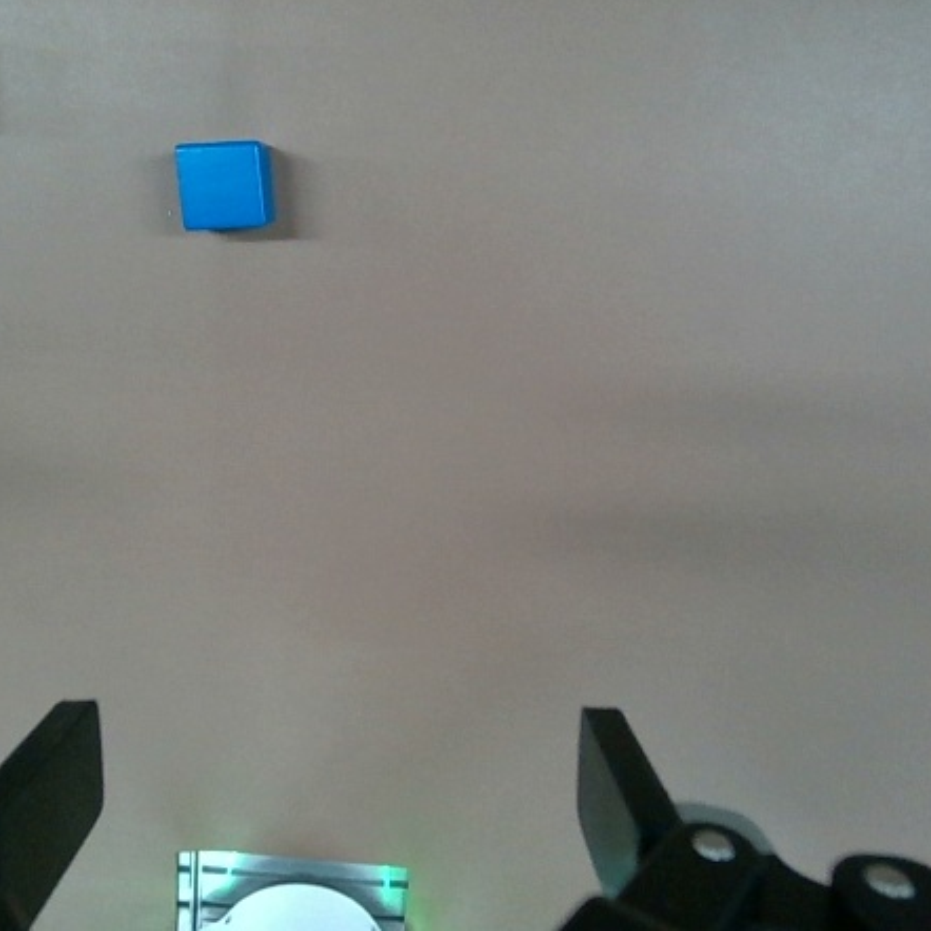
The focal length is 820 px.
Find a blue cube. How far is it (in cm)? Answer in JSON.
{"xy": [222, 173], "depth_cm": 48.1}
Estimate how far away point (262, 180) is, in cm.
48.4
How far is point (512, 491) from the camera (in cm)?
59.0
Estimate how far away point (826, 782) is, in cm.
66.3
